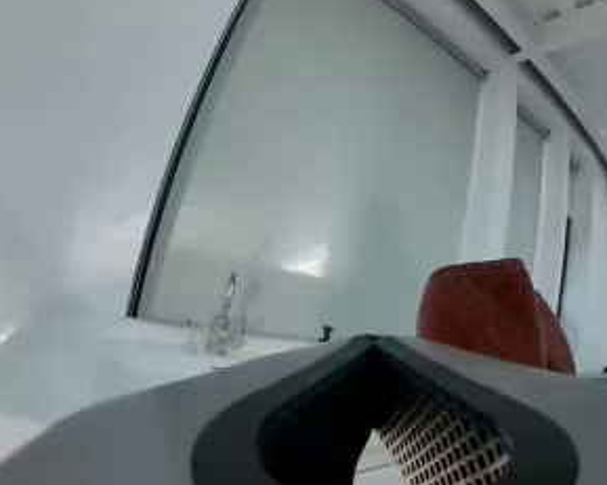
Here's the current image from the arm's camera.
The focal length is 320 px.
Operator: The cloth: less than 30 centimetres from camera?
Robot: yes
